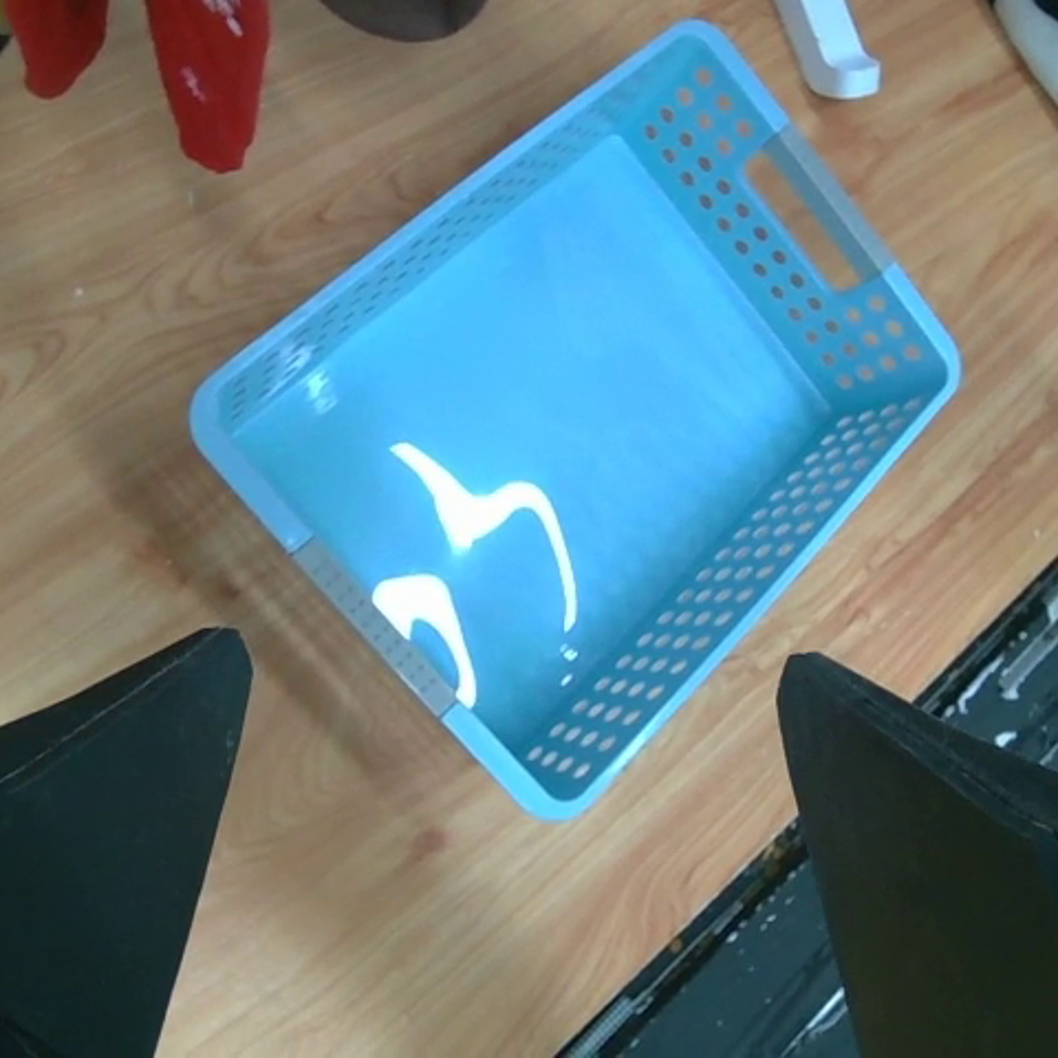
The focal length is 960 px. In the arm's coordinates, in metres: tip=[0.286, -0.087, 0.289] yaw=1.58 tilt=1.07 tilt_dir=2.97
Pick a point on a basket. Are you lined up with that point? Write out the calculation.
Basket: at (556, 430)
Going straight down, the gripper lands at: (304, 677)
Error right in the picture ≈ 0.113 m
Error up in the picture ≈ 0.121 m
Picture right, in the arm's axes = (cos(yaw), sin(yaw)) = (cos(1.58), sin(1.58)) = (-0.009, 1.000)
Picture up, in the arm's axes = (-sin(yaw), cos(yaw)) = (-1.000, -0.009)
Move = error right × picture right + error up × picture up = 0.113 × (-0.009, 1.000) + 0.121 × (-1.000, -0.009) = (-0.122, 0.112) m
Target = tip + move = (0.286, -0.087) + (-0.122, 0.112) = (0.164, 0.025) m
Distance to move = √((-0.122)² + 0.112²) = 0.166 m
Lined up (within 0.02 m)? 0.166 ≥ 0.02, so no
